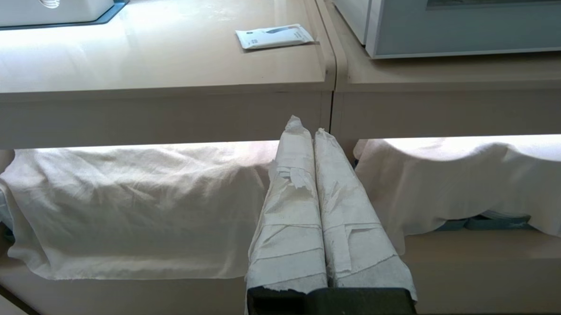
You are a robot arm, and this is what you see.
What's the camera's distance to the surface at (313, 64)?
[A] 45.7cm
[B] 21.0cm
A
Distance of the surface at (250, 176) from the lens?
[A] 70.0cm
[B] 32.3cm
A
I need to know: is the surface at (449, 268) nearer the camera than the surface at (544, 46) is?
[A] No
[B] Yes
A
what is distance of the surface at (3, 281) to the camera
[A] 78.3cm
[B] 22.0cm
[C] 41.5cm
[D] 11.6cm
A
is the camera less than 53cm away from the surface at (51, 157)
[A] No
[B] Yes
A
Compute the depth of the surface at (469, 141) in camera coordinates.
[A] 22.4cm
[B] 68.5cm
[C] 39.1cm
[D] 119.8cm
B
